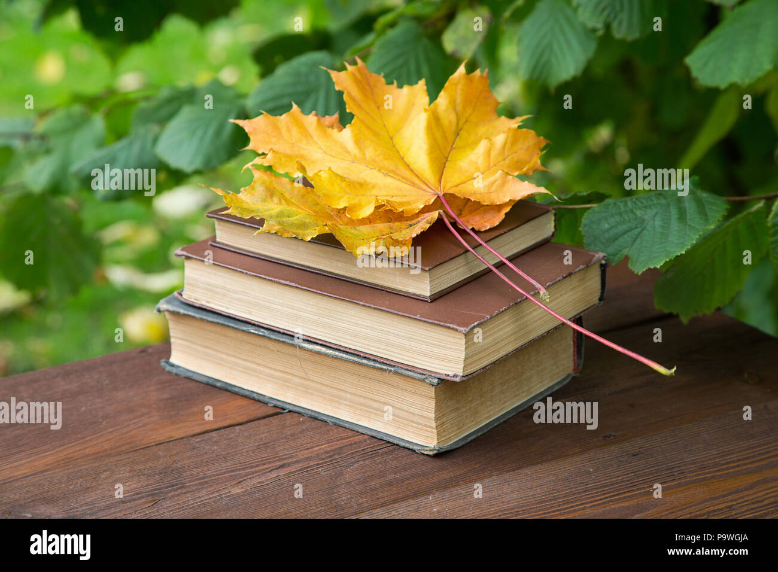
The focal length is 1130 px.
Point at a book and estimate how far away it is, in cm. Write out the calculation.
Position in the image: (391, 313)
Endpoints: (182, 295), (596, 304)
Apparent size = sqrt((596 - 182)^2 + (304 - 295)^2) = 414 px
Actual size ≈ 21.8 cm
Depth = focal length * actual size / apparent size = 1130 * 21.8 / 414 = 59.5 cm
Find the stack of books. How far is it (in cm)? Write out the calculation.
Position in the image: (384, 325)
Endpoints: (170, 322), (580, 338)
Apparent size = sqrt((580 - 170)^2 + (338 - 322)^2) = 410 px
Actual size ≈ 22.1 cm
Depth = focal length * actual size / apparent size = 1130 * 22.1 / 410 = 60.9 cm
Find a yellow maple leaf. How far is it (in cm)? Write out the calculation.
Position in the image: (403, 145)
Endpoints: (251, 140), (538, 149)
Apparent size = sqrt((538 - 251)^2 + (149 - 140)^2) = 287 px
Actual size ≈ 15.8 cm
Depth = focal length * actual size / apparent size = 1130 * 15.8 / 287 = 62.2 cm
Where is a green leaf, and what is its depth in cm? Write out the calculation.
Position in the image: (651, 225)
Endpoints: (584, 240), (726, 209)
Apparent size = sqrt((726 - 584)^2 + (240 - 209)^2) = 145 px
Actual size ≈ 8.1 cm
Depth = focal length * actual size / apparent size = 1130 * 8.1 / 145 = 63.1 cm
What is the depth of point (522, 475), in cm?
57.4
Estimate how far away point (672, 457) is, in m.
0.585
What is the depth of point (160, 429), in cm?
62.4
